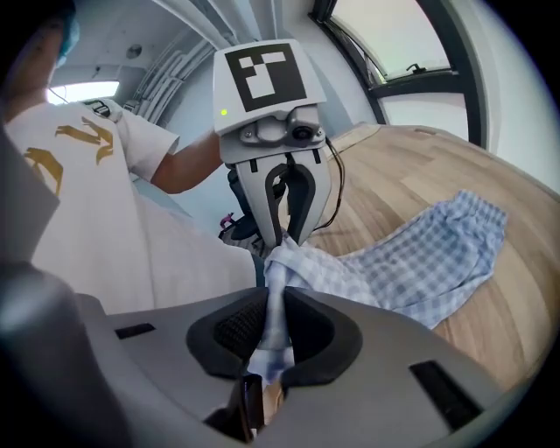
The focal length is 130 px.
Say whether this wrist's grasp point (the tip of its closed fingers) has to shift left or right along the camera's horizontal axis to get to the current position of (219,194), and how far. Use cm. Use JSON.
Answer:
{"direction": "left", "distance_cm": 119.7}

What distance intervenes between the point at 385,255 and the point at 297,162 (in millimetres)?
215

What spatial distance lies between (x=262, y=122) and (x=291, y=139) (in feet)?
0.100

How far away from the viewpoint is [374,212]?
28.1cm

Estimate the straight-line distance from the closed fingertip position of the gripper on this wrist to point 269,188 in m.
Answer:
0.089

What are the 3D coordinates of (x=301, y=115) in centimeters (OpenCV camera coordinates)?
(1.9, -8.4, 8.8)

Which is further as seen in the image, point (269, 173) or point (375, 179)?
point (375, 179)

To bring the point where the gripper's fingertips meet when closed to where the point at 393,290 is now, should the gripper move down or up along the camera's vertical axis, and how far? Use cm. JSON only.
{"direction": "down", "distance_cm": 5.2}

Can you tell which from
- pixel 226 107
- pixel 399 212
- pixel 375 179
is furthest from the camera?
pixel 375 179

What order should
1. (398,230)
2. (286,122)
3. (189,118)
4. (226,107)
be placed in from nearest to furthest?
1. (226,107)
2. (286,122)
3. (398,230)
4. (189,118)

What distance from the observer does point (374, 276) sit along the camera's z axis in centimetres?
18.1

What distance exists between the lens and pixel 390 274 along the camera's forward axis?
16.6cm

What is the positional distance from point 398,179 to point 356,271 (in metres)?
0.296

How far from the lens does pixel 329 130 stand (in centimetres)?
154.1

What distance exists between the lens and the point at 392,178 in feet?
0.985

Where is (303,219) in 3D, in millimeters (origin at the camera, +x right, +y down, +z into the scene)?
(28, -3, 139)

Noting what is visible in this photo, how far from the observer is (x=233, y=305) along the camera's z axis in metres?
0.067

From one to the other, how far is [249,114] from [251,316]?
5.49 inches

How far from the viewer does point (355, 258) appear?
229 mm

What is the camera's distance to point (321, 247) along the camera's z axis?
1.048ft

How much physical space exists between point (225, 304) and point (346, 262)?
9.38 inches

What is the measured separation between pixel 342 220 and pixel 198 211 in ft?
10.405

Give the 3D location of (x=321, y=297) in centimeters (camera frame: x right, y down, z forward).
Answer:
(3.0, 5.2, 8.1)

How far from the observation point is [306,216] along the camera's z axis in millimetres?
138

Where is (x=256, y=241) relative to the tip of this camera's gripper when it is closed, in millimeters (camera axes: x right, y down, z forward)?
(-297, 234, 1836)

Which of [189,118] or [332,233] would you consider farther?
[189,118]
